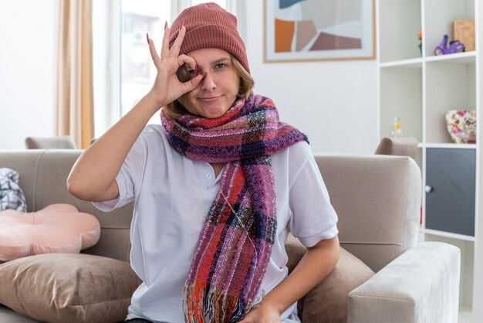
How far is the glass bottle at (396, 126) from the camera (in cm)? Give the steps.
Edges: (397, 116), (393, 136)
Real span ~ 11.7 cm
Apparent span = sqrt((397 - 393)**2 + (136 - 116)**2) = 20 px
Focal length ~ 660 px
Distance from the camera = focal length * real span / apparent span = 660 * 11.7 / 20 = 386.1 cm
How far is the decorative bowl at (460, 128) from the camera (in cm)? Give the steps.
Edges: (460, 109), (460, 143)
Real span ~ 16.8 cm
Apparent span = 143 - 109 = 34 px
Distance from the camera = focal length * real span / apparent span = 660 * 16.8 / 34 = 326.1 cm
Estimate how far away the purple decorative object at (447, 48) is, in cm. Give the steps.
Edges: (434, 50), (465, 46)
Real span ~ 15.9 cm
Apparent span = sqrt((465 - 434)**2 + (50 - 46)**2) = 31 px
Distance from the camera = focal length * real span / apparent span = 660 * 15.9 / 31 = 338.5 cm
